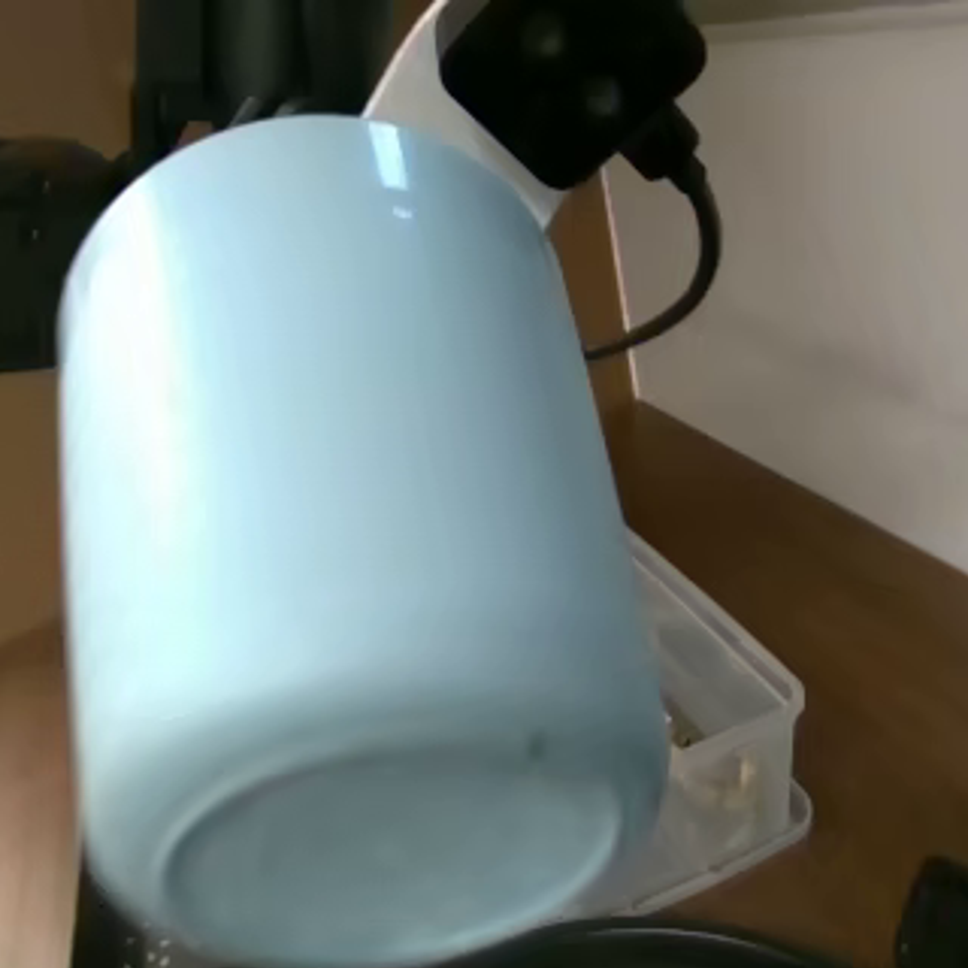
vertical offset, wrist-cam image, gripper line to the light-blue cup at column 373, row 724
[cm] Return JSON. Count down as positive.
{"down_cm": -2.3}
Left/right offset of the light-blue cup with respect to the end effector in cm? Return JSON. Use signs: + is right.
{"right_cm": -0.3}
